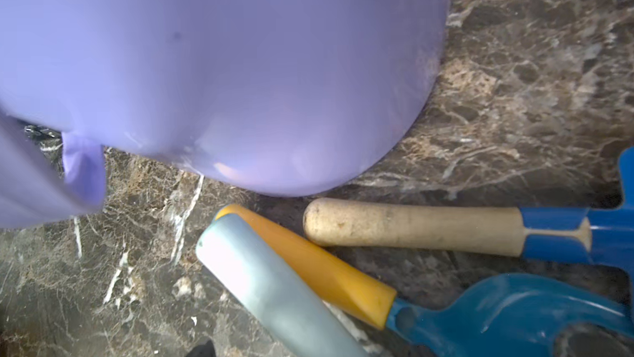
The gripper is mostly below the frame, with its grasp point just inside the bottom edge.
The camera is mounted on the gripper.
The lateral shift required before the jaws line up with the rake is 7.1 centimeters right.
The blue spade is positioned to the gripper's right.
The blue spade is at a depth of 11.8 centimeters.
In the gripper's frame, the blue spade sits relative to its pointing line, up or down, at 2.5 centimeters up.
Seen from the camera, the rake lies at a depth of 10.6 centimeters.
